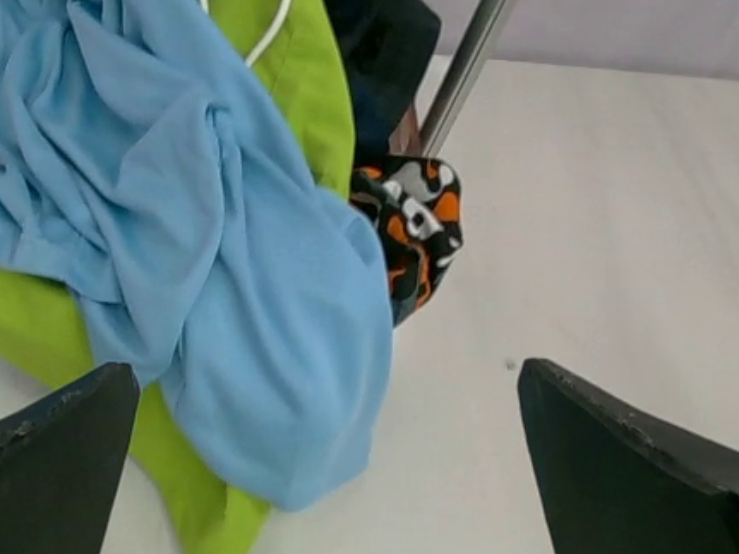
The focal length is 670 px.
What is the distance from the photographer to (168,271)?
1.157 feet

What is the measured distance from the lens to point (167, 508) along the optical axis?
0.431 meters

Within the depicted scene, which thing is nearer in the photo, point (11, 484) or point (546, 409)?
point (11, 484)

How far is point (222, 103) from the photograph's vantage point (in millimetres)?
386

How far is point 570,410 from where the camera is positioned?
0.388 feet

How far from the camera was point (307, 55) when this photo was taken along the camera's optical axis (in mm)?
413

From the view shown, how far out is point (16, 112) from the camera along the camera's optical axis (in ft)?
1.374

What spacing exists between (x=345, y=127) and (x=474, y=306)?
0.228 meters

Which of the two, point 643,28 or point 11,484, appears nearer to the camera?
point 11,484

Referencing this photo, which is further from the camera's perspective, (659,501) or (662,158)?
(662,158)

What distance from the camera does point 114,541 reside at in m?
0.413

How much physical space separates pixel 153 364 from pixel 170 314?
0.102 feet

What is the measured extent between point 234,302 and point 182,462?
12.0cm

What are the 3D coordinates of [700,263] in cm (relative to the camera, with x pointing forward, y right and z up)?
(67.2, 32.2, 1.4)

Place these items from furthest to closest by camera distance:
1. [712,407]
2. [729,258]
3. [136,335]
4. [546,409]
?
[729,258] → [712,407] → [136,335] → [546,409]

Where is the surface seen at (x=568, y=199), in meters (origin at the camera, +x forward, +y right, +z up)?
(0.679, 0.195, 0.078)

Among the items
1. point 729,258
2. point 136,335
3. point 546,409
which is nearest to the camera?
point 546,409

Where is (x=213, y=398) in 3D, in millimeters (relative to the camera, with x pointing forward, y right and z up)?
(359, -86, -65)

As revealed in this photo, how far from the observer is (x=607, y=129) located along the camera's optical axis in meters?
0.757

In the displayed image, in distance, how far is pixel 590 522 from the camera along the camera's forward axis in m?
0.110

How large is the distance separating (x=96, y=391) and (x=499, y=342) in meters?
0.472

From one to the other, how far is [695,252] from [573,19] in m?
0.299

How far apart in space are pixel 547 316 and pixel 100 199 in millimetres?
381
